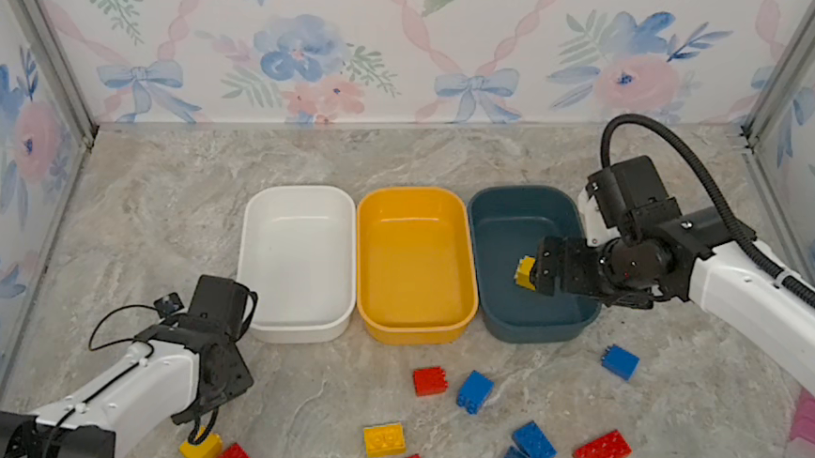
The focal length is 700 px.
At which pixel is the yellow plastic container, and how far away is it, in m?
(417, 252), 1.064 m
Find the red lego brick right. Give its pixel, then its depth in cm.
(612, 449), 86.2 cm
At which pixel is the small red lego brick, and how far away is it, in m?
(428, 382), 0.937 m
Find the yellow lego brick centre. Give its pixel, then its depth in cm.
(384, 440), 88.2 cm
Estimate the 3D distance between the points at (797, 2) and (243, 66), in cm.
87.6
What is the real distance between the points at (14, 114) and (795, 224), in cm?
125.6
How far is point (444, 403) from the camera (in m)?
0.921
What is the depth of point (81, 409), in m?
0.499
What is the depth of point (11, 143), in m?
1.039
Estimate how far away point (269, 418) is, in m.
0.904
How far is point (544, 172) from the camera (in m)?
1.174
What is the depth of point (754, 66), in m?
1.172
